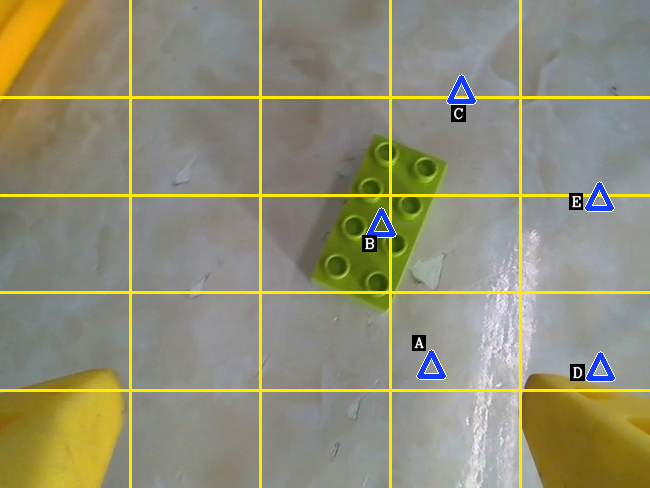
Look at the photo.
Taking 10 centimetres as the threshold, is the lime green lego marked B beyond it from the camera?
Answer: Yes
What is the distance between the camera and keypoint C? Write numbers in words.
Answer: Eighteen centimetres
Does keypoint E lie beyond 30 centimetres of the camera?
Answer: No
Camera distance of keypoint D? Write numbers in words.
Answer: Sixteen centimetres
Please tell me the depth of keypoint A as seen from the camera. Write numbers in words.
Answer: Sixteen centimetres
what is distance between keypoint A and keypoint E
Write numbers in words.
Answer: Ten centimetres
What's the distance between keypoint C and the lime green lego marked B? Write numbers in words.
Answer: Eight centimetres
